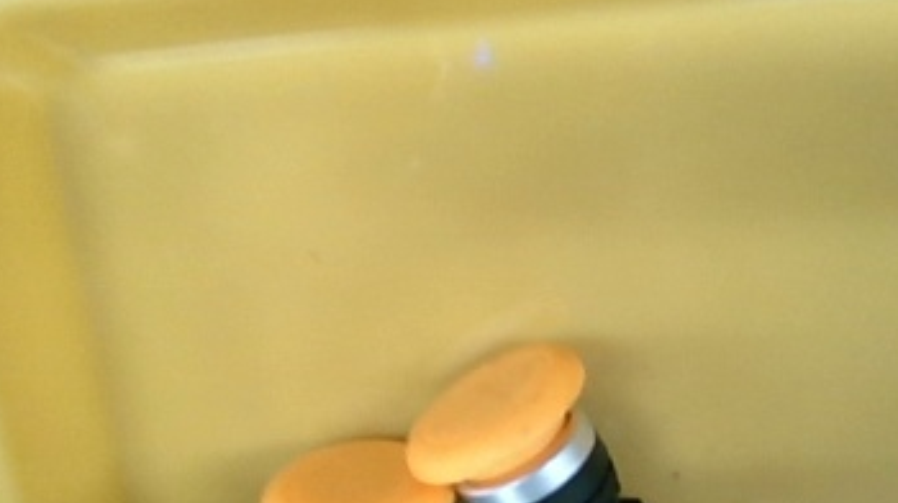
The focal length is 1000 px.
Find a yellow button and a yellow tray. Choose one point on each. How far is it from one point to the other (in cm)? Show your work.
Yellow button: at (499, 414), depth ≈ 19.0 cm
Yellow tray: at (847, 124), depth ≈ 19.2 cm
Difference across the image ≈ 8.8 cm
Depth difference = 19.2 − 19.0 = 0.2 cm
Straight-line distance = √(difference across the image² + depth difference²) = √(8.8² + 0.2²) = 8.8 cm
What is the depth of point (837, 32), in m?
0.187
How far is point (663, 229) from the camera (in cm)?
20.1
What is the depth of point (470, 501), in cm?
19.5
